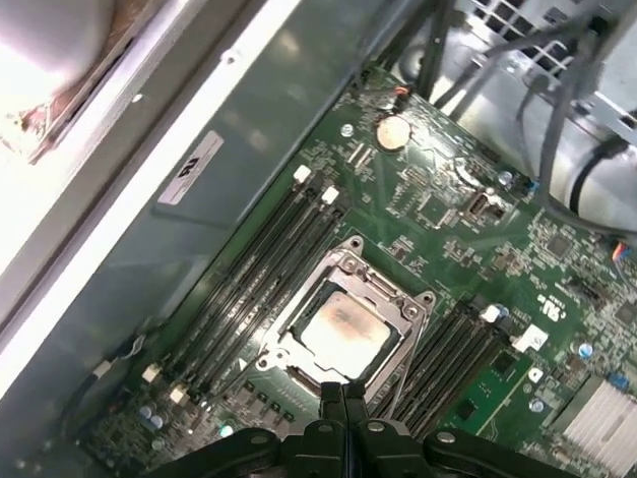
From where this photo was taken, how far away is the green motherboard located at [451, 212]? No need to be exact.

25 centimeters

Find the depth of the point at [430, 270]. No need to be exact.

25 centimeters

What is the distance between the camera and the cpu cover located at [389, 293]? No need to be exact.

24 centimeters

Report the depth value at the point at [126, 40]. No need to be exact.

27 centimeters

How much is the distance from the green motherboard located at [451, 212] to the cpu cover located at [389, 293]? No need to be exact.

6 centimeters

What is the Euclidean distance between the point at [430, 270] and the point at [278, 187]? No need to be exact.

11 centimeters

